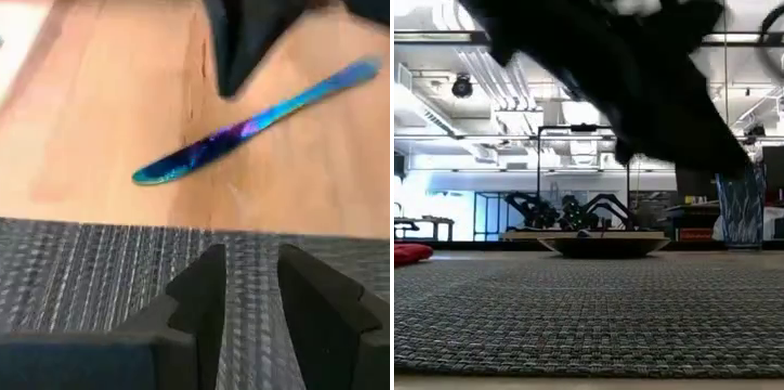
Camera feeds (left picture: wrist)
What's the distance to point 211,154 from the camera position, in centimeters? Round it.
23 cm.
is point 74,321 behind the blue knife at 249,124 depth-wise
No.
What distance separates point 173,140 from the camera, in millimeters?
241 mm.
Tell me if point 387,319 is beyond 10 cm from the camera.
No.
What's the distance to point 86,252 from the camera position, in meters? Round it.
0.20 m.
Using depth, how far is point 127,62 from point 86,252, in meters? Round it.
0.17 m.
